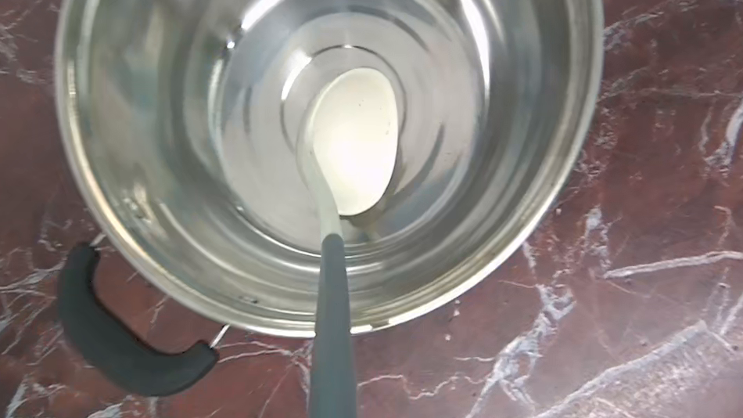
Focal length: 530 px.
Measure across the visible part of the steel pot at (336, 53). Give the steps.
Actual size ≈ 25.9 cm
Opposite edges: (56, 53), (601, 53)
Apparent size = 601 - 56 = 545 px
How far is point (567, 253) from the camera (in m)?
0.331
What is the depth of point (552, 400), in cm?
32.1
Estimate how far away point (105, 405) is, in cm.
36.1
